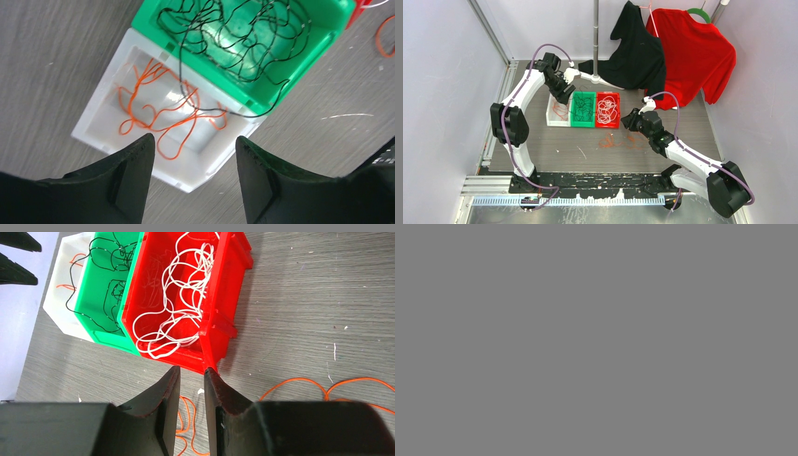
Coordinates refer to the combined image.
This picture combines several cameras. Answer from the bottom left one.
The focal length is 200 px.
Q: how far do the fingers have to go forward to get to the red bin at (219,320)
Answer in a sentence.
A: The red bin at (219,320) is 6.5 centimetres ahead.
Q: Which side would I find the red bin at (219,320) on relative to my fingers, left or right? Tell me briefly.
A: Right for the red bin at (219,320).
